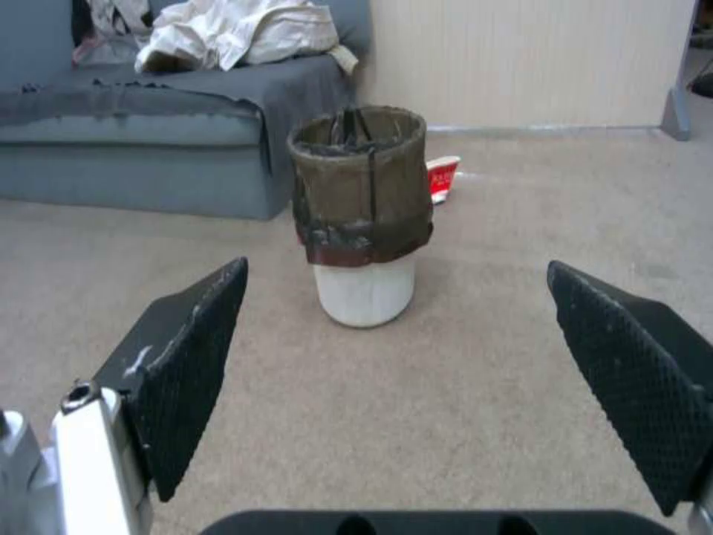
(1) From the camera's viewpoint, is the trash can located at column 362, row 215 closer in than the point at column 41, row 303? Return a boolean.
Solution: True
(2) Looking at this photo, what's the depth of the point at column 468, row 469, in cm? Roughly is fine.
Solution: About 45 cm.
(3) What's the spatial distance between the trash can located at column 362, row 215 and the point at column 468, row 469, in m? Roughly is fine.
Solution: About 0.30 m.
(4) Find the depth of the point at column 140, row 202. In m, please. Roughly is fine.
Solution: About 1.15 m.
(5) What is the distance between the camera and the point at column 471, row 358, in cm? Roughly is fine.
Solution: About 59 cm.
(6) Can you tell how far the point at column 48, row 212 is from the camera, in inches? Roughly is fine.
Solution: About 48 in.
